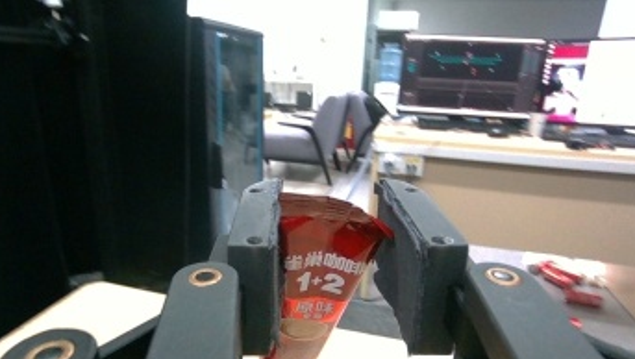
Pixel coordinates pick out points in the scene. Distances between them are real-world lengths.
(1) Between pixel <330, 108> and pixel <345, 128>, how far is it?
Solution: roughly 0.33 m
(2) Between pixel <80, 178> and pixel <426, 311>, how far is it?
Solution: roughly 1.63 m
(3) Between pixel <354, 41> and pixel <180, 58>, how far is it?
Solution: roughly 3.59 m
